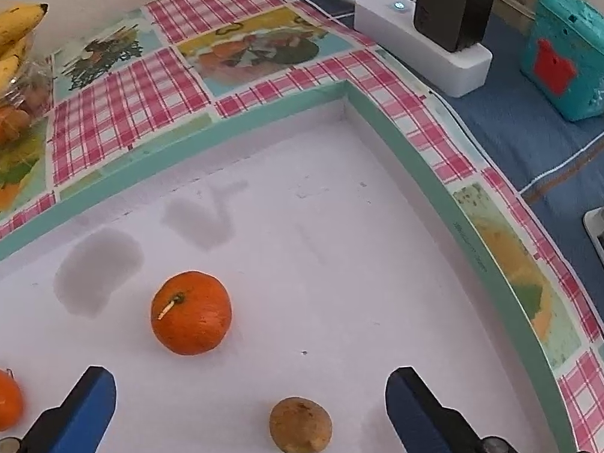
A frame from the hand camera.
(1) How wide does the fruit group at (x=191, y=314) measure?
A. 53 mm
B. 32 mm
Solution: B.
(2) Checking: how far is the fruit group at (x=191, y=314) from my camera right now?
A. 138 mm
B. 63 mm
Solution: A.
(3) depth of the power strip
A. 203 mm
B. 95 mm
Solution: A.
